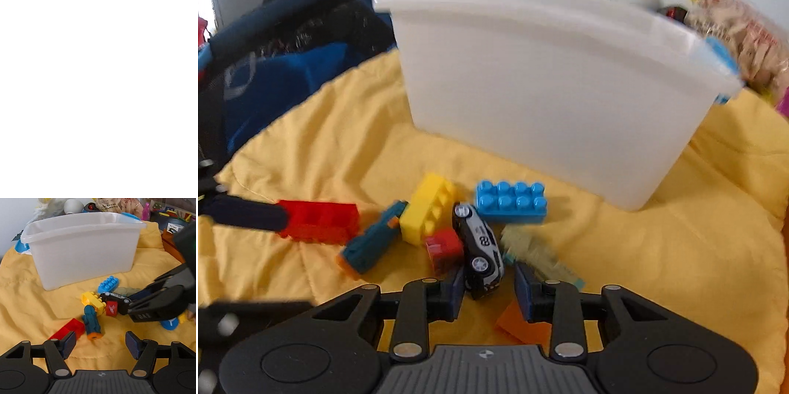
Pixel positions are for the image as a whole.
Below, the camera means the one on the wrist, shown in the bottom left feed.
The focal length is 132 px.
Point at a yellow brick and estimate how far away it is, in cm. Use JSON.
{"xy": [93, 300], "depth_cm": 24.1}
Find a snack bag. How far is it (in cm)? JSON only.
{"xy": [116, 200], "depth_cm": 44.5}
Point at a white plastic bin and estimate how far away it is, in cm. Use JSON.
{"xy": [82, 249], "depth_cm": 24.5}
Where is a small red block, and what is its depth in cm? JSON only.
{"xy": [111, 308], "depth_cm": 23.7}
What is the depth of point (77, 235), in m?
0.215
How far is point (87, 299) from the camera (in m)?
0.246
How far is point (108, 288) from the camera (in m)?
0.261
